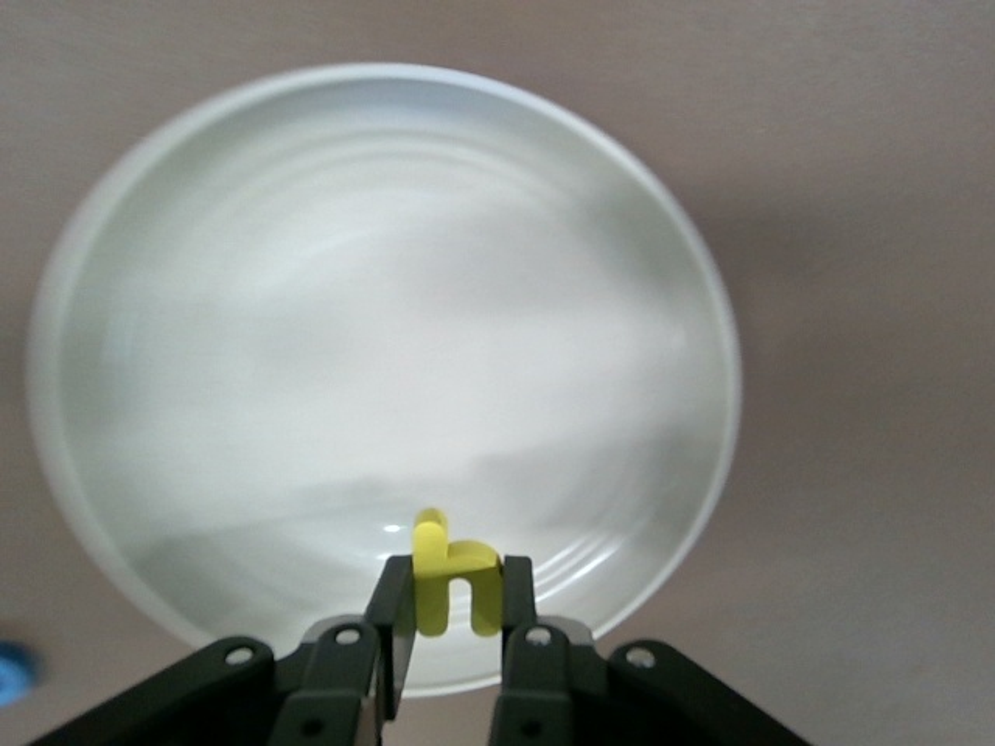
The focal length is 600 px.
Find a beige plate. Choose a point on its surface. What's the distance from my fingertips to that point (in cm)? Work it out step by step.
Where the fingertips would meet: pixel (461, 594), depth ≈ 16.4 cm
Beige plate: pixel (389, 297), depth ≈ 18.2 cm
Forward = object depth - fingertip depth = 18.2 - 16.4 = 1.8 cm
Right of the fingertips ≈ -2.3 cm
Down from the fingertips ≈ -8.3 cm
Straight-line distance = sqrt(forward^2 + right^2 + down^2) = sqrt(1.8^2 + (-2.3)^2 + (-8.3)^2) = 8.8 cm
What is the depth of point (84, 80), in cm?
15.8
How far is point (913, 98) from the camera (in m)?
0.178
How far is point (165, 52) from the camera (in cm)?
15.8
